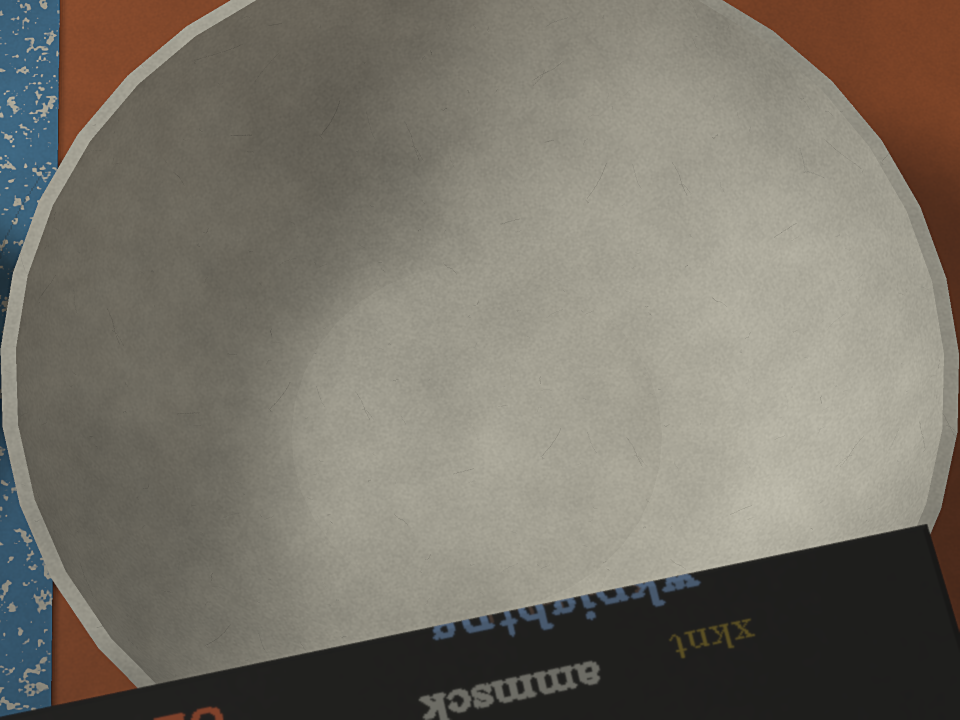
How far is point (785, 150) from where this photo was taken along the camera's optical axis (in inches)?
23.10

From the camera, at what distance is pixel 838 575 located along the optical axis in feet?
0.903

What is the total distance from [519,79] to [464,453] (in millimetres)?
83

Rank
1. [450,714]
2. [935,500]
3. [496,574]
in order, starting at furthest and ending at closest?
[496,574] → [935,500] → [450,714]

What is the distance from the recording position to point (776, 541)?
572 millimetres

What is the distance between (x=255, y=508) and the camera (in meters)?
0.583

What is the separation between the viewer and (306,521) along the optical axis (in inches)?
22.97

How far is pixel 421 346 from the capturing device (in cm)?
59.9

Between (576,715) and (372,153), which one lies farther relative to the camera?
(372,153)

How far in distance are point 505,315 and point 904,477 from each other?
9.9cm

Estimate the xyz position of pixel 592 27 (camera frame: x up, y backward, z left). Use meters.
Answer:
(0.071, -0.595, -0.024)

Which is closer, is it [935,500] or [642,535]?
[935,500]

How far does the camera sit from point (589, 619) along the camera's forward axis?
0.895 feet

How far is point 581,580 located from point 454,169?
0.096 m

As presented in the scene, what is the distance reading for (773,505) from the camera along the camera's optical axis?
57.7 centimetres

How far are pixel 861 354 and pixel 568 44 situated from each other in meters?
0.093

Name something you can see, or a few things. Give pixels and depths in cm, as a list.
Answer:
- bowl [461,323]: 60.2 cm

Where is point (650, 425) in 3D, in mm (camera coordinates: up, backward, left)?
(-14, -593, -36)
